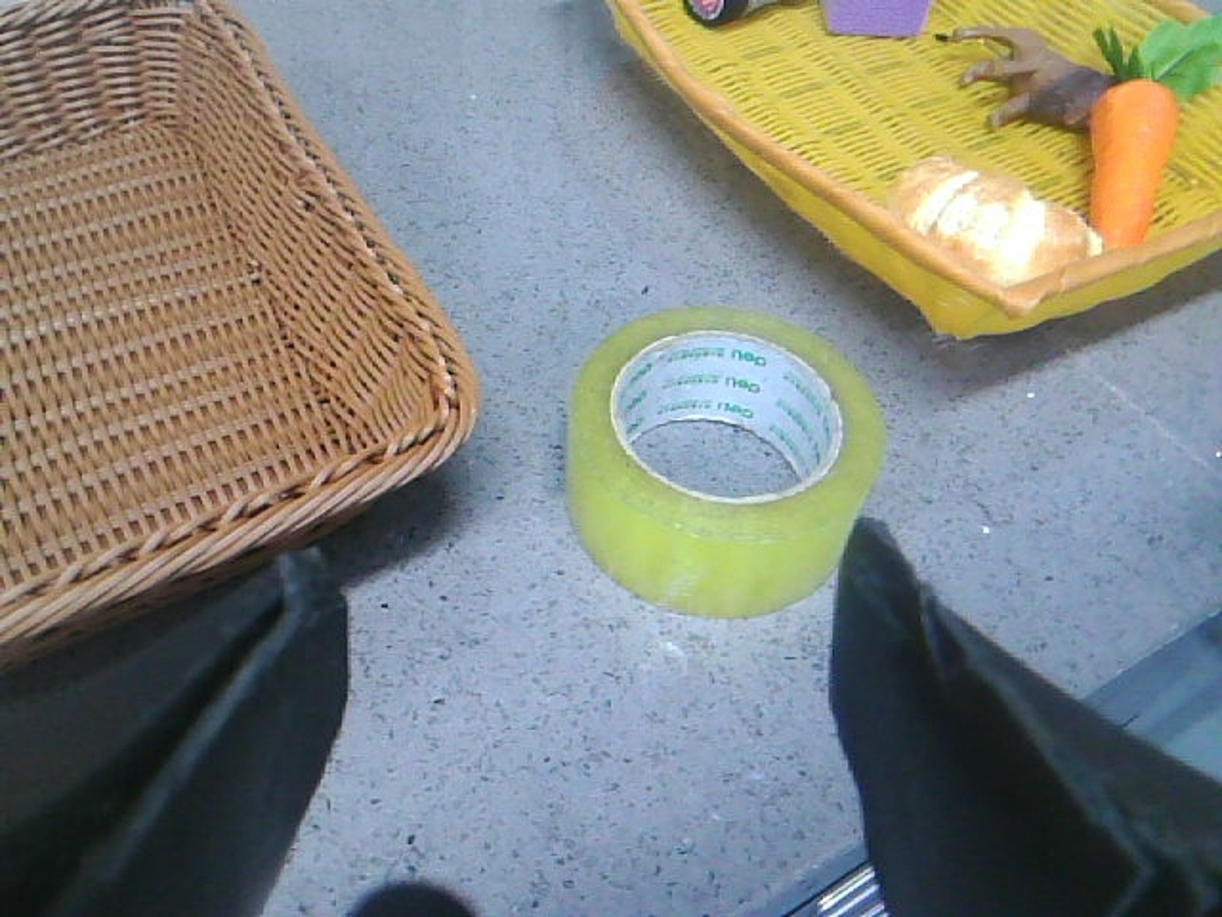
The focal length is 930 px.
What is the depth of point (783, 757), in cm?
29.5
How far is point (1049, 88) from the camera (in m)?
0.526
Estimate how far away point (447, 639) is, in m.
0.315
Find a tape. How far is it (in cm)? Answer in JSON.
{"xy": [694, 553], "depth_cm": 30.0}
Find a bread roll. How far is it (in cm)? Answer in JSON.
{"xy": [1007, 234], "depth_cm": 39.0}
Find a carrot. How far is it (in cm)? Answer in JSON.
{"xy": [1169, 67], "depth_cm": 50.7}
